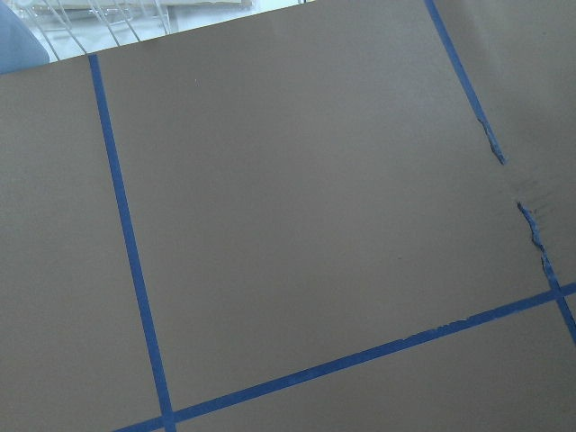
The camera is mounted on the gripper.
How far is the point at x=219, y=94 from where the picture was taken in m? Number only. 0.466
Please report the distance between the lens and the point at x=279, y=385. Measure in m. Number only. 0.395
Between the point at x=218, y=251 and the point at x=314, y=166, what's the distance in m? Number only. 0.136
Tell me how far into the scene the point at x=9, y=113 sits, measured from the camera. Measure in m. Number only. 0.452
